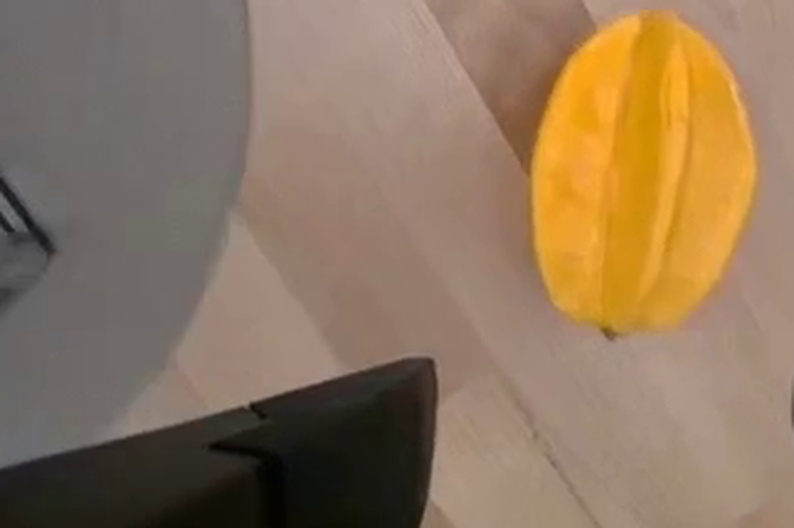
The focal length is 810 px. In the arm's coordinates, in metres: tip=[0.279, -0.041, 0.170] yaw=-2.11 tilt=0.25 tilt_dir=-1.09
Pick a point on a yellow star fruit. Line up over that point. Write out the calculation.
Yellow star fruit: at (644, 169)
Going straight down, the gripper lands at: (479, 240)
Gap right in the image ≈ 0.043 m
Gap up in the image ≈ 0.027 m
Image right, in the arm's axes = (cos(yaw), sin(yaw)) = (cos(-2.11), sin(-2.11)) = (-0.513, -0.858)
Image up, in the arm's axes = (-sin(yaw), cos(yaw)) = (0.858, -0.513)
Move = gap right × image right + gap up × image up = 0.043 × (-0.513, -0.858) + 0.027 × (0.858, -0.513) = (0.001, -0.051) m
Goal = tip + move = (0.279, -0.041) + (0.001, -0.051) = (0.280, -0.092) m
Distance to move = √(0.001² + (-0.051)²) = 0.051 m
Lined up before moving (within 0.02 m)? 0.051 ≥ 0.02, so no
